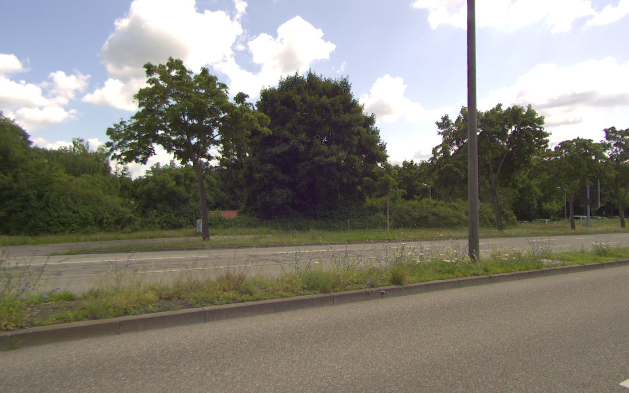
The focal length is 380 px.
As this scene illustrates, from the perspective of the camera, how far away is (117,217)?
2343cm

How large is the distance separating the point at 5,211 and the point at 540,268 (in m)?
24.9

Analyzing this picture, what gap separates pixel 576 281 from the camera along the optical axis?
27.1ft

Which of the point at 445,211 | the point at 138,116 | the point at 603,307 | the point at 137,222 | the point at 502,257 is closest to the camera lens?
the point at 603,307

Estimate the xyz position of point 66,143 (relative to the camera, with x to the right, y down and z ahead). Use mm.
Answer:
(-31263, -6404, 47260)

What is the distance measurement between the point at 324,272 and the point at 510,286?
3.71 metres

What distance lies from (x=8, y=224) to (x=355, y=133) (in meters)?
22.6

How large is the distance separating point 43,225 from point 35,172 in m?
2.91

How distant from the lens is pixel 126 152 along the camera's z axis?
18612mm

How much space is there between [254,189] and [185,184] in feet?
18.4

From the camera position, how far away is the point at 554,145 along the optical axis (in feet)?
128

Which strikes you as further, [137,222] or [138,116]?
[137,222]

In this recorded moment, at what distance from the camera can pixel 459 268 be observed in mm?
8027

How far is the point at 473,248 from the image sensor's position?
8925 millimetres

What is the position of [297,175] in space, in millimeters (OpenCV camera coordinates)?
(-1254, -1472, 28332)

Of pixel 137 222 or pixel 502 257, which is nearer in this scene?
pixel 502 257

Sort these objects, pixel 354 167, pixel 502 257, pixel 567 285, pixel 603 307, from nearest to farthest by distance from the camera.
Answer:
pixel 603 307
pixel 567 285
pixel 502 257
pixel 354 167

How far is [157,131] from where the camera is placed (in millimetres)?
21226

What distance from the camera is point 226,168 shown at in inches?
2017

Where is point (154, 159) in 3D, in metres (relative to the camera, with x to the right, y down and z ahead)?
(-11.72, -2.57, 27.80)

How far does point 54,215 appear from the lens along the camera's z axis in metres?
20.9

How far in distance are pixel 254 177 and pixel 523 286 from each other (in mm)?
26802

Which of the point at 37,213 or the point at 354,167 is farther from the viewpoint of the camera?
the point at 354,167
